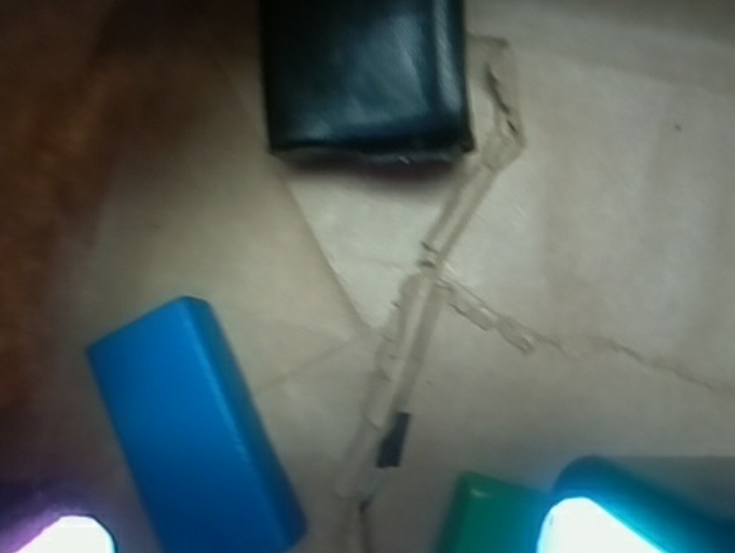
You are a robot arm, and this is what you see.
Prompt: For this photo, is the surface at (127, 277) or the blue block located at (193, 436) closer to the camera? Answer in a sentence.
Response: It looks like the blue block located at (193, 436) is nearer.

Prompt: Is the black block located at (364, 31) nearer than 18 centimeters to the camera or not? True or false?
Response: true

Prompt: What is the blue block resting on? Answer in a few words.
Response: a beige surface

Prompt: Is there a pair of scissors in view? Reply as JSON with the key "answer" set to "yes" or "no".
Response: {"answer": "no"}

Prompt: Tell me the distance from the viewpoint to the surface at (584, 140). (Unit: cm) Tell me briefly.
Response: Maybe 13.9 centimeters.

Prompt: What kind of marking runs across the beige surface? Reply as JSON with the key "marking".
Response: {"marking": "cracked, jagged lines"}

